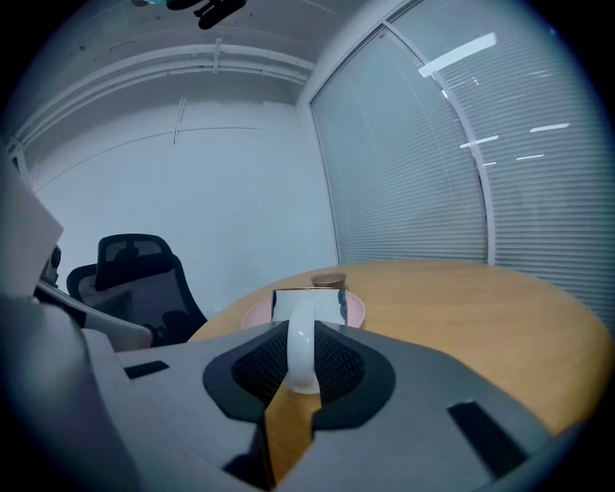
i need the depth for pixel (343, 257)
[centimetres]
122.6 cm

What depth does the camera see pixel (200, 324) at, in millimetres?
500 mm

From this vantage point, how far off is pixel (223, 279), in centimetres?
105.1 cm

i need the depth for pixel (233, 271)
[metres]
1.086 m

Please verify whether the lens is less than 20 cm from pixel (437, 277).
no

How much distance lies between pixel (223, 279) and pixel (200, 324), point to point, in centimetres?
59.5 cm

